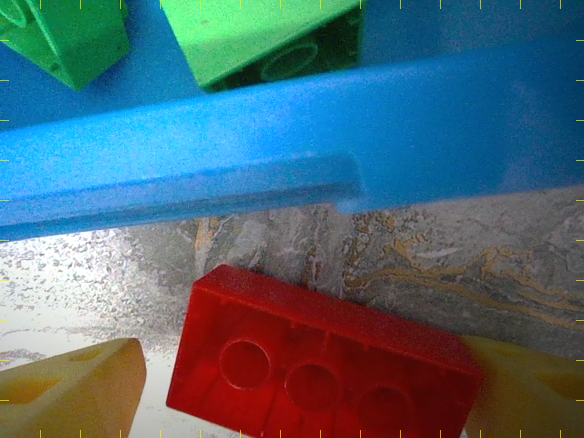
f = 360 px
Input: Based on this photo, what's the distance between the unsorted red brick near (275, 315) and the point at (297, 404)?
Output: 2.0 cm
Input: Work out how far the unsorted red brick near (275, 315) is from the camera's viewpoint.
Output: 8.1 cm
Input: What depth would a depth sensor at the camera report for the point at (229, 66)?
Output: 6.0 cm
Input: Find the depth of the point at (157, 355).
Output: 10.8 cm
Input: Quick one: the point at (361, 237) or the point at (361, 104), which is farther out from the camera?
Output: The point at (361, 237)
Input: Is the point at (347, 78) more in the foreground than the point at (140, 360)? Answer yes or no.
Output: Yes
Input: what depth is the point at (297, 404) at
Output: 7.8 cm
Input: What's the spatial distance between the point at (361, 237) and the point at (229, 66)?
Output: 5.5 cm
